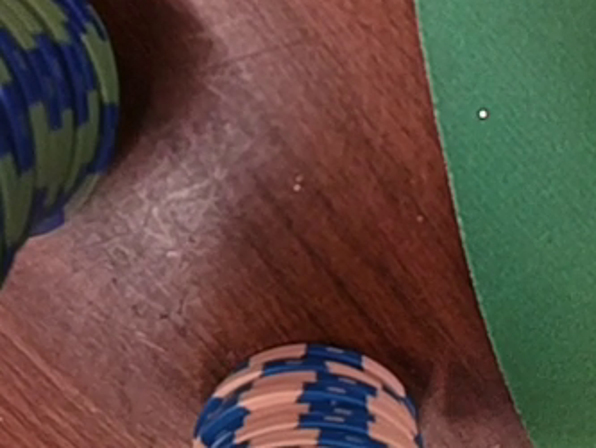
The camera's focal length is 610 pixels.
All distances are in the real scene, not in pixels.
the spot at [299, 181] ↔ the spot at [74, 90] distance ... 3.8 centimeters
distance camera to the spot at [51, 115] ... 6.8 centimeters
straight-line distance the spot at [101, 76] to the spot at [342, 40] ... 3.5 centimeters
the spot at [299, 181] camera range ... 9.5 centimeters
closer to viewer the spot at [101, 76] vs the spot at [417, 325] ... the spot at [101, 76]
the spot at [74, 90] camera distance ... 7.3 centimeters
